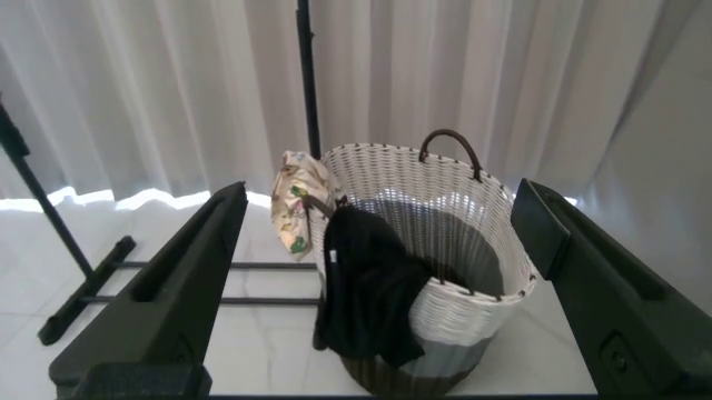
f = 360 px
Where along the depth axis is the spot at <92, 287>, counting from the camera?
around 1.04 m

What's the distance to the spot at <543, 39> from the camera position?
around 1.16 m

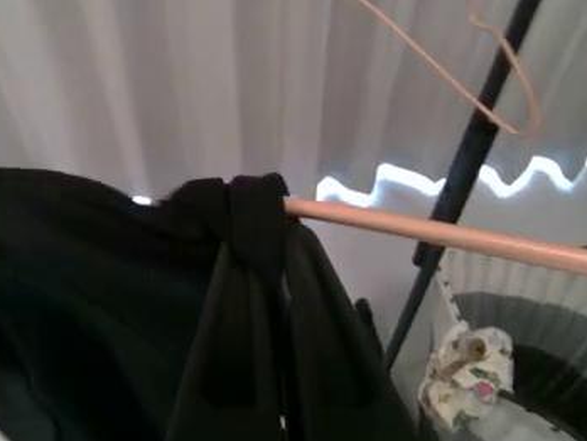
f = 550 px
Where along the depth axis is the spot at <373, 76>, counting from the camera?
around 1.32 m

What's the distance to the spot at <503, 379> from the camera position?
around 0.79 m

